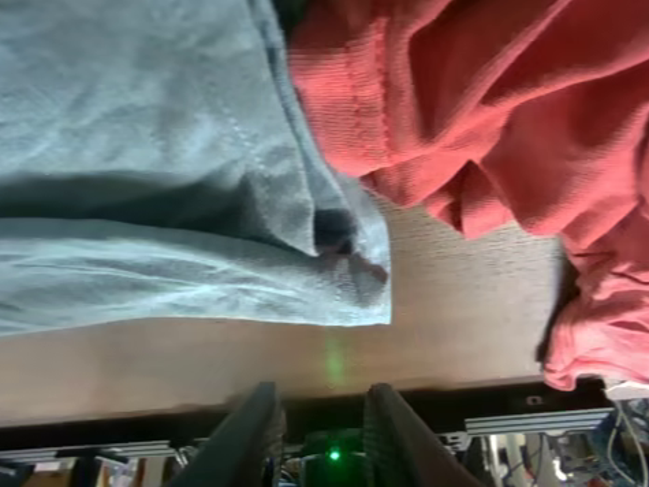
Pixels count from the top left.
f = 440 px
Depth check: which is nearer the camera, point [532, 163] or point [205, 401]? Point [532, 163]
what is distance between point [366, 129] and point [392, 286]
Round it. 5 inches
How much larger is the depth of point [119, 360] than that of point [366, 129]? Round it. 7 inches
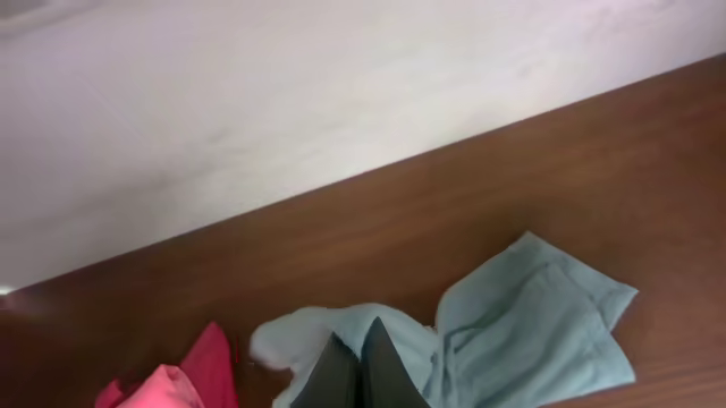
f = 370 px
Depth check: which is nearer the camera, point [585, 391] or point [133, 237]? Point [585, 391]
what is distance between point [133, 237] and point [72, 154]
Round it. 8 inches
How much larger is the depth of point [126, 193] than that of point [564, 379]? Round it. 6 inches
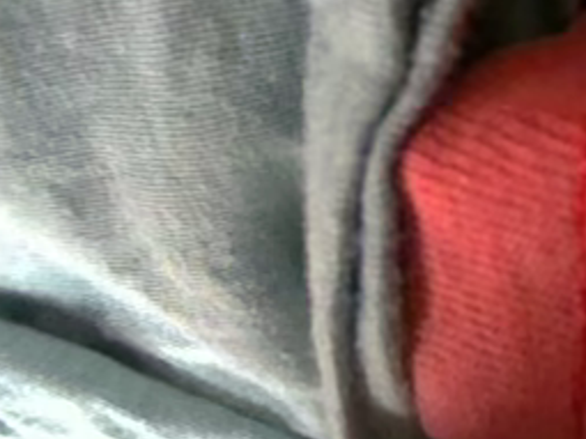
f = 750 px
Depth check: which is nearer the camera, point [67, 345] or point [451, 104]? Point [451, 104]
what is distance between point [304, 375] and point [322, 219]
Round it. 1 inch
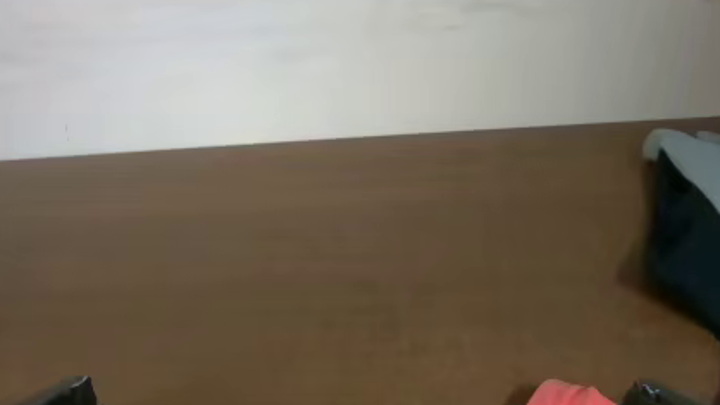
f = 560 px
Depth check: which is nearer the camera, point [476, 26] or point [364, 364]? Point [364, 364]
what is distance between point [214, 57] and point [364, 364]
Round it. 15 inches
